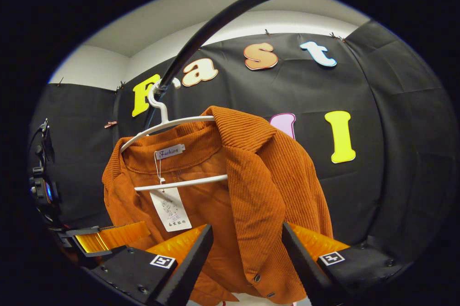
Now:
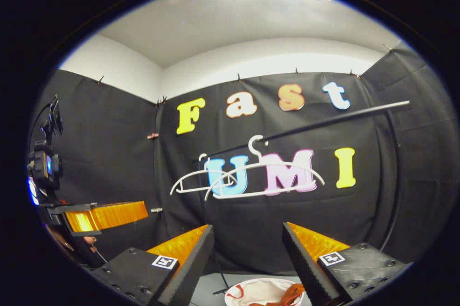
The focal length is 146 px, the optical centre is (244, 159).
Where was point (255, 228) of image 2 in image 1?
hidden
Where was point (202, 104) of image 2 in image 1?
[157, 80]
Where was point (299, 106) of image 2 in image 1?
[271, 64]
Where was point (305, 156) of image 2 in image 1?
[285, 122]
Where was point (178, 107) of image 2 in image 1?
[134, 88]
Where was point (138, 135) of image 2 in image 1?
[95, 127]
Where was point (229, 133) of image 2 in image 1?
[186, 104]
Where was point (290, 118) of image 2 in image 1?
[261, 78]
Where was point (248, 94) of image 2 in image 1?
[207, 60]
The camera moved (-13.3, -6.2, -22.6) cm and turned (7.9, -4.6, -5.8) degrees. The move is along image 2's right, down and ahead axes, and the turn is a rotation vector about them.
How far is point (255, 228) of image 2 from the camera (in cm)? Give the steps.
Same point in image 1: hidden, so can't triangulate
Depth: about 91.2 cm
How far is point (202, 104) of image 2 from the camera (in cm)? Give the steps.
Same point in image 1: (157, 80)
Lens distortion: too large to triangulate
Depth: about 106.3 cm
